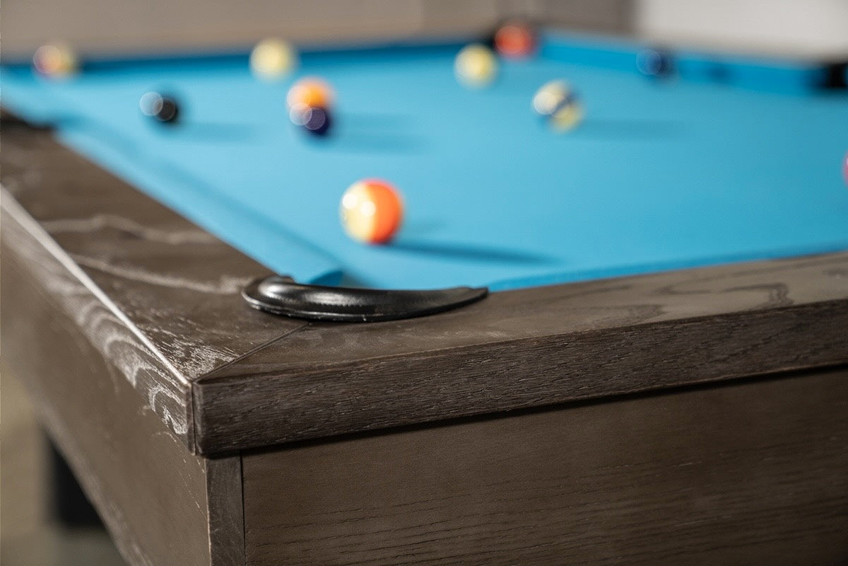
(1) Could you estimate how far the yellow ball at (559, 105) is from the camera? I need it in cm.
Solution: ~181.1 cm
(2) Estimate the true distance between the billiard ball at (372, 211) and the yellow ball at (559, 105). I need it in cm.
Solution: ~61.2 cm
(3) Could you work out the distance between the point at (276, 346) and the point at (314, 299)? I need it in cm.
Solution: ~5.1 cm
